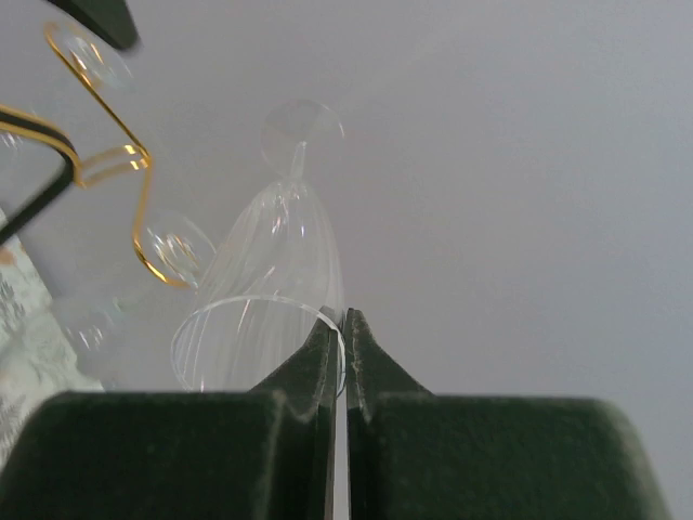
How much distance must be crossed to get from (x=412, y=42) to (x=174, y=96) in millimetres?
293

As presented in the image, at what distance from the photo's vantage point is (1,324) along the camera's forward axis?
475 millimetres

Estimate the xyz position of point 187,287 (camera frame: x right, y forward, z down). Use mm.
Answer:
(-200, 535, 29)

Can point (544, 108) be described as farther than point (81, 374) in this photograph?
No

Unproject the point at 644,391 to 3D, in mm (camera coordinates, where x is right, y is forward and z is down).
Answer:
(321, 453, 137)

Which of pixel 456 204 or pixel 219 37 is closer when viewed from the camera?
pixel 456 204

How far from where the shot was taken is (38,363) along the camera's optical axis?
48.9 centimetres

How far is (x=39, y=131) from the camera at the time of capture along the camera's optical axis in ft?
0.89

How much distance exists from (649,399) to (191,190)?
0.58 metres

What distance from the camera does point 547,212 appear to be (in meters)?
0.46

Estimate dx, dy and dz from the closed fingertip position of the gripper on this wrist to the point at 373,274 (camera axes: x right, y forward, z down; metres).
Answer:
(0.032, 0.347, -0.008)

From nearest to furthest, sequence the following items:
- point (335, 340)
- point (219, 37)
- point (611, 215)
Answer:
point (335, 340)
point (611, 215)
point (219, 37)

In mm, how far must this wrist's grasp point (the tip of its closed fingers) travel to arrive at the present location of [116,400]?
117

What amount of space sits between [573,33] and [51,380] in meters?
0.70

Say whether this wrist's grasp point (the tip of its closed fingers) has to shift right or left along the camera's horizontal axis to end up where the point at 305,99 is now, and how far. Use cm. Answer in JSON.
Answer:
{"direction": "left", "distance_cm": 4.7}

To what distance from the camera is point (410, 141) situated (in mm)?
480

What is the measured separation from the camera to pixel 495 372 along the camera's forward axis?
48.0 centimetres

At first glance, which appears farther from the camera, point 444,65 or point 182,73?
point 182,73

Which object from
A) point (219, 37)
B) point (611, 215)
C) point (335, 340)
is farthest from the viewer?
point (219, 37)

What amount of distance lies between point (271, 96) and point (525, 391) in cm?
45.0

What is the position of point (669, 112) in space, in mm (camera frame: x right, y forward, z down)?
(332, 433, -157)

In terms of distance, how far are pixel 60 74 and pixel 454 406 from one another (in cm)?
68.9

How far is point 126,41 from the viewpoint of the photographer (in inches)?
8.26

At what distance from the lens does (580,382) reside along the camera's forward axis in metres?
0.46

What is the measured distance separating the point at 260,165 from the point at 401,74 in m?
0.19

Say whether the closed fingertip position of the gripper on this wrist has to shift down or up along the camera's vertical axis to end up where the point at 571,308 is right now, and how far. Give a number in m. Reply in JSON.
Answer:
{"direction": "down", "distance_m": 0.028}

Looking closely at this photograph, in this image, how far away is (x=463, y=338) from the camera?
1.586ft
